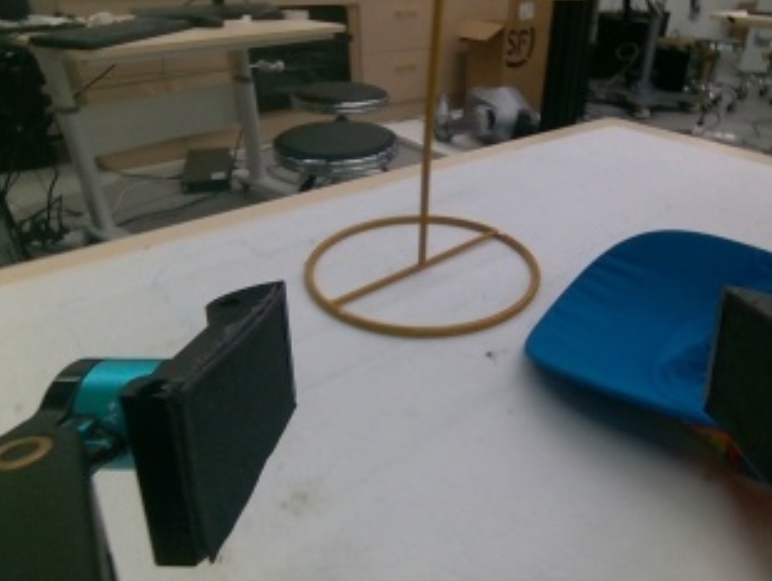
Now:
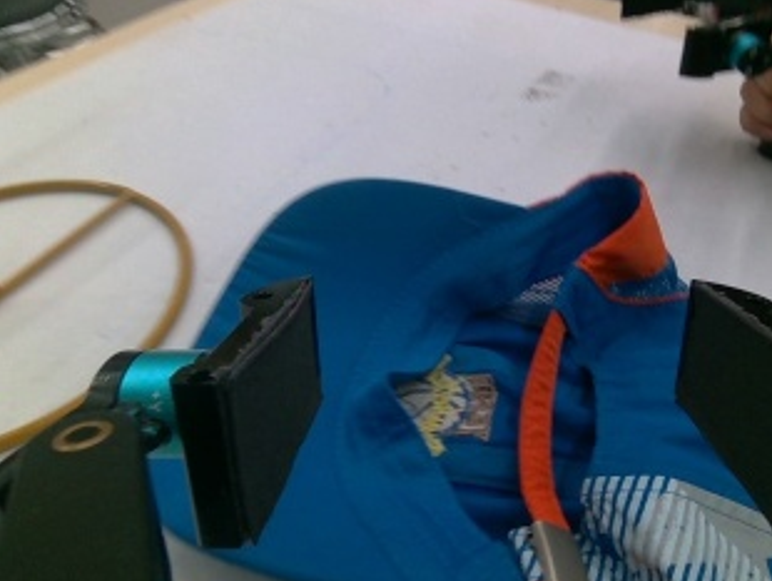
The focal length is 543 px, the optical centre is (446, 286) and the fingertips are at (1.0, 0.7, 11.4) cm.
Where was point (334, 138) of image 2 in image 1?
[631, 227]
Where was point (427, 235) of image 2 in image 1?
[727, 273]
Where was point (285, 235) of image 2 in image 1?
[617, 259]
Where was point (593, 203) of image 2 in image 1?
out of view
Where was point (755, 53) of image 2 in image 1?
out of view
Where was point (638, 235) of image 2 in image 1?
out of view
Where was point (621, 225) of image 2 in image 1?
out of view
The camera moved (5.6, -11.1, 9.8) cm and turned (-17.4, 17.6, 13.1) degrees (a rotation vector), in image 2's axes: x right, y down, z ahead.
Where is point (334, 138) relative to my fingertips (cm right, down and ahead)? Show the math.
Match in image 1: (631, 227)
Lens distortion: small
Without the rotation = (631, 227) rotated by (17.4, -17.6, -13.1) degrees = (428, 33)
Shift in y = 33 - 138 = -105 px
Pixels from centre = 33 - 286 = -253 px
Depth = (focal length * move down - pixels from centre * move ahead) / shift = (543 * (-11.1) - (-253) * 9.8) / (-105) = (-6027.3 - (-2479.4)) / (-105) = -3547.9 / (-105) = 33.8 cm
Right of the camera = (x - centre x) * depth / focal length = (334 - 446) * 33.8 / 543 = -7.0 cm
Down from the camera = (y - centre y) * depth / focal length = (138 - 286) * 33.8 / 543 = -9.2 cm
From the fingertips = (right, down, depth) - fingertips = (-7.0, -9.2, 33.8) - (1.0, 0.7, 11.4) = (-8.0, -9.9, 22.4) cm
Between the fingers? no
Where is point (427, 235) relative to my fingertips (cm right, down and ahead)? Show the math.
Match in image 1: (727, 273)
Lens distortion: small
Without the rotation = (727, 273) rotated by (17.4, -17.6, -13.1) degrees = (523, 67)
Shift in y = 67 - 235 = -168 px
Pixels from centre = 67 - 286 = -219 px
Depth = (focal length * move down - pixels from centre * move ahead) / shift = (543 * (-11.1) - (-219) * 9.8) / (-168) = (-6027.3 - (-2146.2)) / (-168) = -3881.1 / (-168) = 23.1 cm
Right of the camera = (x - centre x) * depth / focal length = (427 - 446) * 23.1 / 543 = -0.8 cm
Down from the camera = (y - centre y) * depth / focal length = (235 - 286) * 23.1 / 543 = -2.2 cm
From the fingertips = (right, down, depth) - fingertips = (-0.8, -2.2, 23.1) - (1.0, 0.7, 11.4) = (-1.8, -2.9, 11.7) cm
Between the fingers? no
